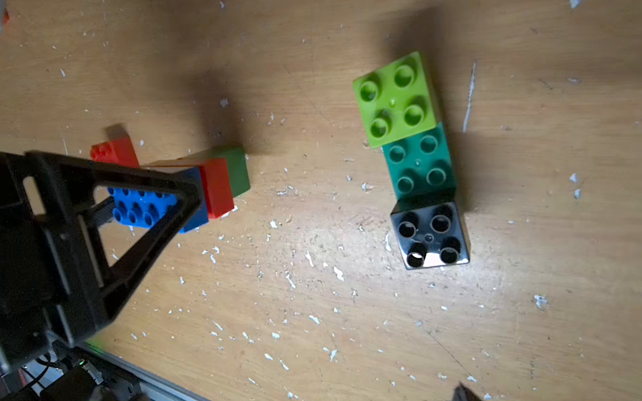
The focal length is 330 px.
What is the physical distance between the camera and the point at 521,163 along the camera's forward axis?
0.581ft

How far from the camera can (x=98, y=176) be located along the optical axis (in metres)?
0.120

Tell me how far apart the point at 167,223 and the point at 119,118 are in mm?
196

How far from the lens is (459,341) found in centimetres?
21.8

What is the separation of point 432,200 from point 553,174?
0.061 metres

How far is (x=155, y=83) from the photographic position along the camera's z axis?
0.257m

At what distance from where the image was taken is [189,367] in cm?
36.3

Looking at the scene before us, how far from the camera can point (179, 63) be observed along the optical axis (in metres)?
0.243

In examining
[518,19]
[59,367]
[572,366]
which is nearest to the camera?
[518,19]

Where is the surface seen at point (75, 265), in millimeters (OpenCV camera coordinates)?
(-84, 21, 105)

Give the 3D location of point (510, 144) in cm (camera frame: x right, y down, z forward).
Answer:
(9.5, -2.6, 17.7)

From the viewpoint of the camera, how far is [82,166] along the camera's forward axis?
4.44 inches

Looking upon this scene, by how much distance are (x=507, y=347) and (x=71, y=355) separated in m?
0.599

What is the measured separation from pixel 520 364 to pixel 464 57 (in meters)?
0.170

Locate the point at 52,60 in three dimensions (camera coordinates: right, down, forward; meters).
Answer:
(-0.258, -0.124, 0.300)

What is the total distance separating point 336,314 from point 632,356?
166mm

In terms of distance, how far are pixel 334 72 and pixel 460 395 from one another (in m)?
0.165

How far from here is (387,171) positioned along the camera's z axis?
8.06 inches

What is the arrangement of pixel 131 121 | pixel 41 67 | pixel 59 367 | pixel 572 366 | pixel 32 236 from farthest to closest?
pixel 59 367, pixel 41 67, pixel 131 121, pixel 572 366, pixel 32 236

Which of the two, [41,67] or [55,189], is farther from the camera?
[41,67]

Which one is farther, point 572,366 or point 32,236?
point 572,366

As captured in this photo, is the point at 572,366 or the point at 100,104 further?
the point at 100,104

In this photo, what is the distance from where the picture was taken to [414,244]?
0.563ft
